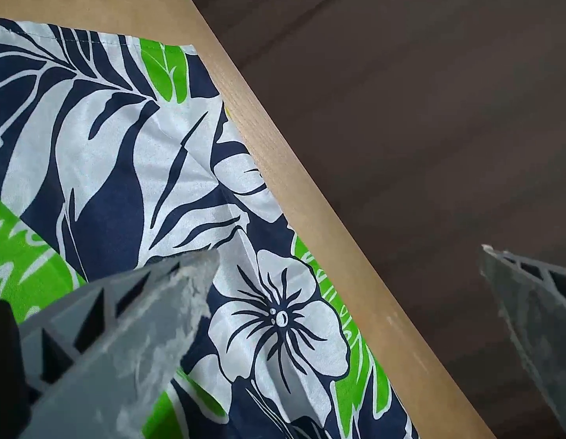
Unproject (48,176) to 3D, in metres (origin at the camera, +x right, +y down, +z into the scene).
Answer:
(-0.107, -0.018, 0.179)

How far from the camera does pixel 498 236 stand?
3.028 feet

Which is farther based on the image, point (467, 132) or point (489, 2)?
point (467, 132)

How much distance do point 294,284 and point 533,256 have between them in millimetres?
899

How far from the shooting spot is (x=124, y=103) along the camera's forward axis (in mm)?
253

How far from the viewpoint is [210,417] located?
0.169 m

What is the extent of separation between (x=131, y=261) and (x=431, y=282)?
0.973 m

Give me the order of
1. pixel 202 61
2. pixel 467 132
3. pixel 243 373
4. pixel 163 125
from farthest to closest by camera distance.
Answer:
pixel 467 132 → pixel 202 61 → pixel 163 125 → pixel 243 373

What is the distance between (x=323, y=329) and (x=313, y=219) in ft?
0.457

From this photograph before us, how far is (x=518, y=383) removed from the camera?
1.124 meters

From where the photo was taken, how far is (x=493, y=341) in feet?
3.509

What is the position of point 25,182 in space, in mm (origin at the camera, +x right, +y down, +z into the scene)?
(-108, -13, 162)

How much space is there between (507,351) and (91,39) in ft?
4.126

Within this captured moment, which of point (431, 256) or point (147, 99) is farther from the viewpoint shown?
point (431, 256)

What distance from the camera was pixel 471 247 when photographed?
96.1 cm

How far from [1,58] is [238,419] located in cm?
21.2

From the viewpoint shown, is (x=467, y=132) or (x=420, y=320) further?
(x=420, y=320)

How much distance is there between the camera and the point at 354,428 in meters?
0.263

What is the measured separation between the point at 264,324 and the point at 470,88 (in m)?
0.765

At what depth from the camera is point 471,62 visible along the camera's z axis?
0.753 meters

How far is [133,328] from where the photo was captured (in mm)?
84

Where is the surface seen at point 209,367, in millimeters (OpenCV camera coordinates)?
(-39, 79, 218)

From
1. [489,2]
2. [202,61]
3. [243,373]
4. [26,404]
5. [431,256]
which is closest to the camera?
[26,404]
